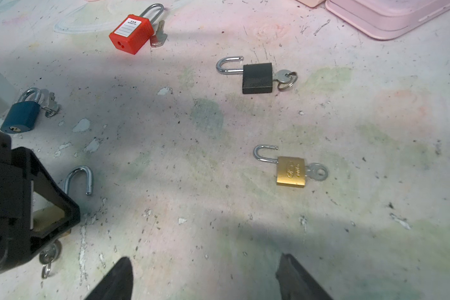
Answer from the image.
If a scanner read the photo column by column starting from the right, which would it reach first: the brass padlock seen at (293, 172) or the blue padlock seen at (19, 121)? the brass padlock
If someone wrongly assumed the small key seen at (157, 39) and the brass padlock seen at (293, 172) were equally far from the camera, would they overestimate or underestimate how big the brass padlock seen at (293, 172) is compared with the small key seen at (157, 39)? overestimate
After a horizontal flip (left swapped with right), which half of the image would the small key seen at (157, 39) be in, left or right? right
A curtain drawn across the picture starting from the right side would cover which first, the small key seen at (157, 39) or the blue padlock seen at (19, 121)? the small key
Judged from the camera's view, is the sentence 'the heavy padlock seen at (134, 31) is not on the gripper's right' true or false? true
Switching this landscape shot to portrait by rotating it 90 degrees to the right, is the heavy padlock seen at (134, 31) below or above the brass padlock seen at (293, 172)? above
